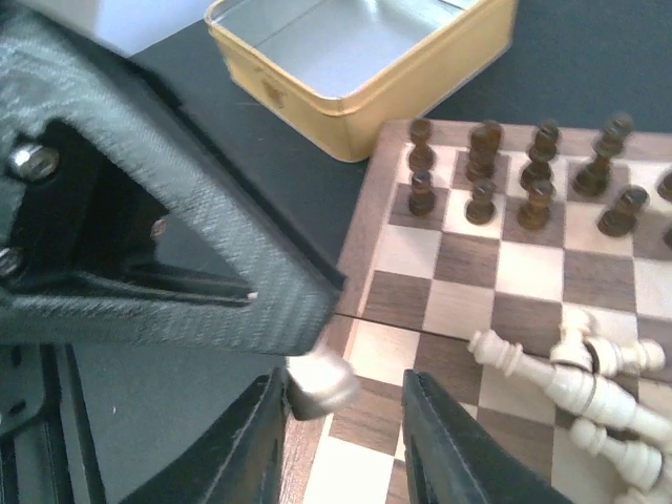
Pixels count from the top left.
Estimate the camera's range to the surface at (624, 305). (Unit: mm) 187 mm.
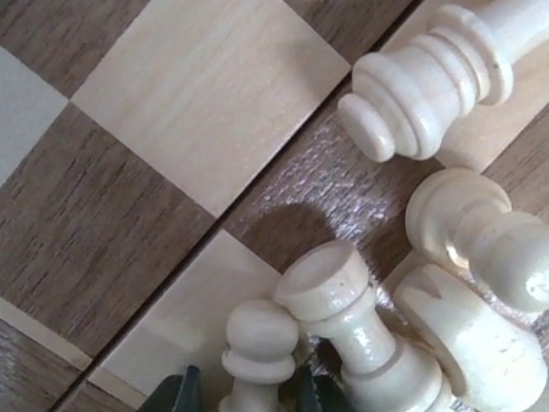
Estimate the camera's range to the surface at (62, 165). (Unit: mm) 81 mm.
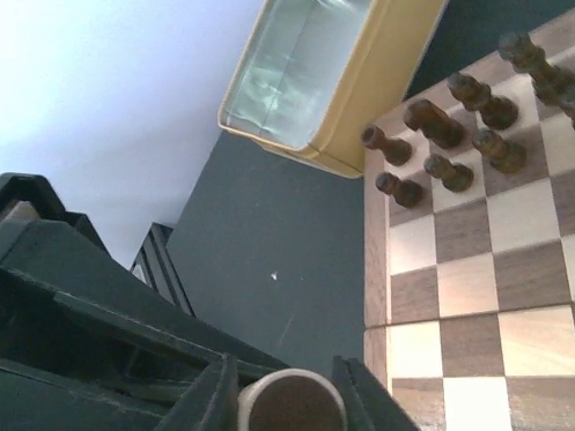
Estimate the camera's range to the surface at (371, 272). (Unit: mm) 275 mm.
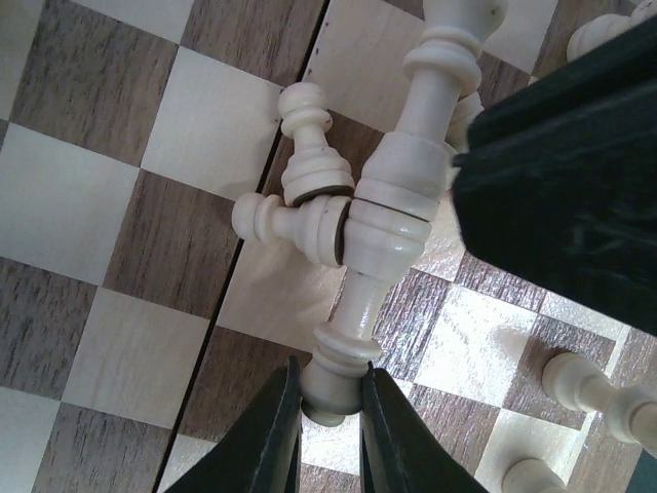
Estimate the camera's range to the surface at (397, 347). (Unit: mm) 112 mm.
